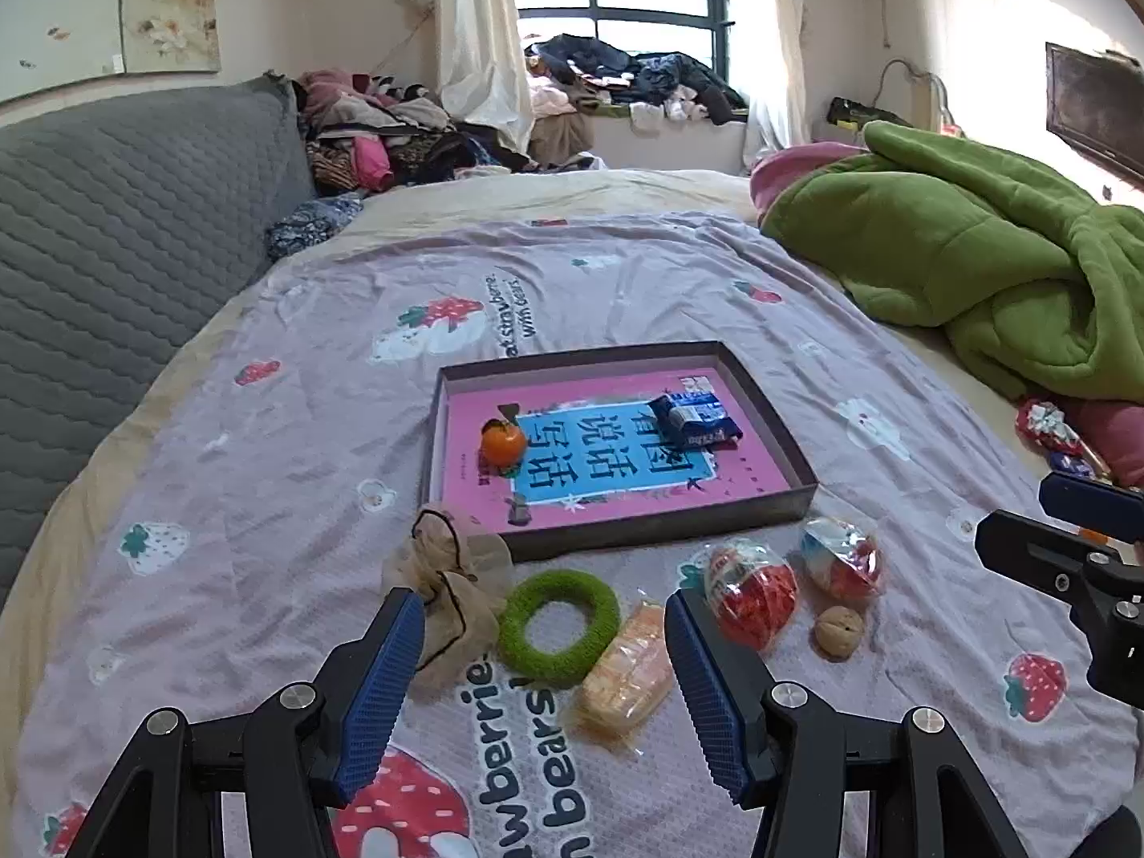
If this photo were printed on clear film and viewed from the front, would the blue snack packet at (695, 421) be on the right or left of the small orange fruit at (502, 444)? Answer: right
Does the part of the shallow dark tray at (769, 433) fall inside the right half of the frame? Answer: yes
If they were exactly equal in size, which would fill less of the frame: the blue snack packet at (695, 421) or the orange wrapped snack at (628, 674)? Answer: the blue snack packet
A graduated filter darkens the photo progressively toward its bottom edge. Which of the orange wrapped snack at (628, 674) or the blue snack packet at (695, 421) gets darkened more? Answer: the orange wrapped snack
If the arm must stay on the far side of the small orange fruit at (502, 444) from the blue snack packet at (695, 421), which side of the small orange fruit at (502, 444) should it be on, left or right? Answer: left
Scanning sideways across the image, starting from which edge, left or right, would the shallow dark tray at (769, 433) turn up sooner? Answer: right
